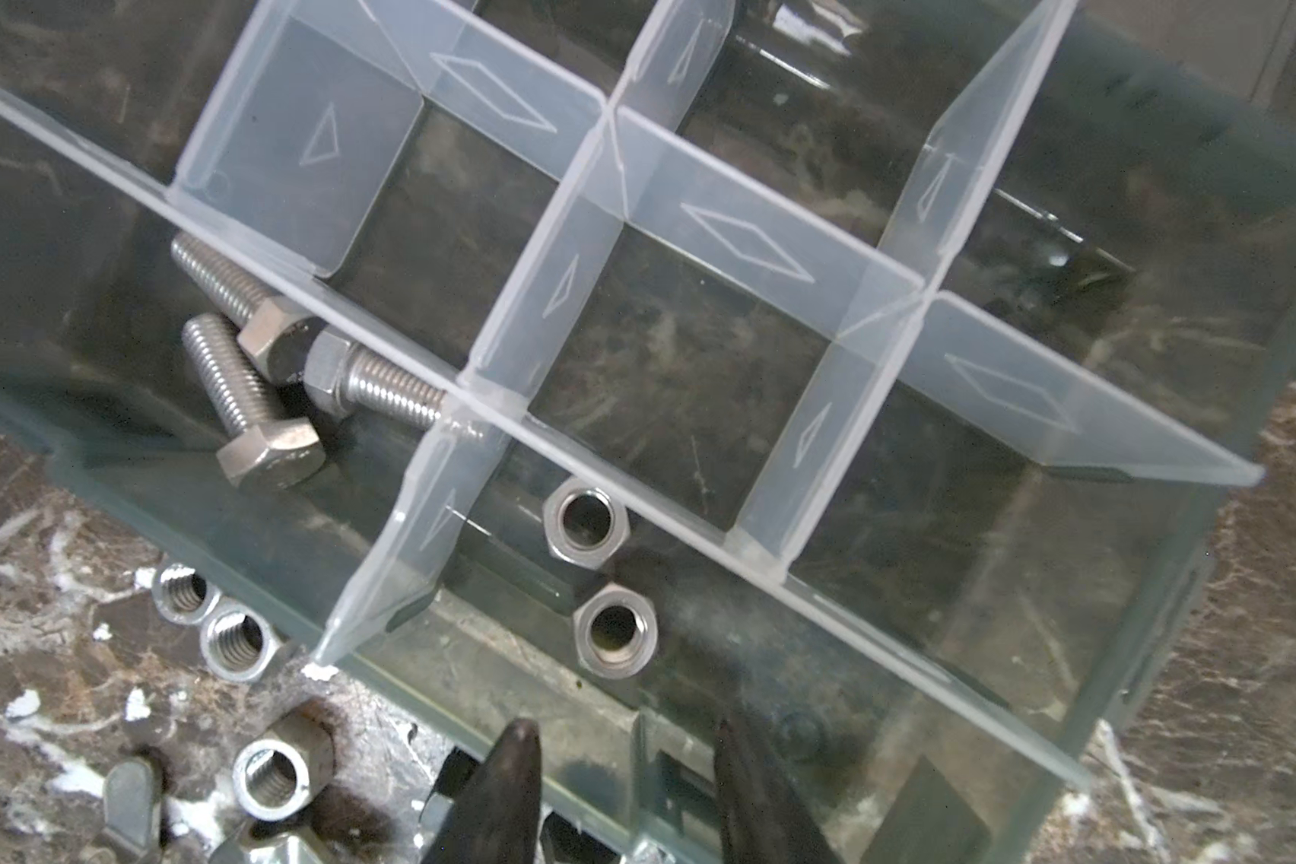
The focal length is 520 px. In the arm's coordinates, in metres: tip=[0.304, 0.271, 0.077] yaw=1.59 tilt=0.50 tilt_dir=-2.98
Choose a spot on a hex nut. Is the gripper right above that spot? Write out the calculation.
Hex nut: pixel (586, 521)
Where the gripper would land: (637, 644)
Gap right in the picture ≈ -0.015 m
Gap up in the picture ≈ 0.032 m
Picture right, in the arm's axes = (cos(yaw), sin(yaw)) = (cos(1.59), sin(1.59)) = (-0.019, 1.000)
Picture up, in the arm's axes = (-sin(yaw), cos(yaw)) = (-1.000, -0.019)
Move = gap right × picture right + gap up × picture up = -0.015 × (-0.019, 1.000) + 0.032 × (-1.000, -0.019) = (-0.032, -0.016) m
Goal = tip + move = (0.304, 0.271) + (-0.032, -0.016) = (0.272, 0.255) m
Length of the move = √((-0.032)² + (-0.016)²) = 0.036 m
Lined up (within 0.02 m)? 0.036 ≥ 0.02, so no
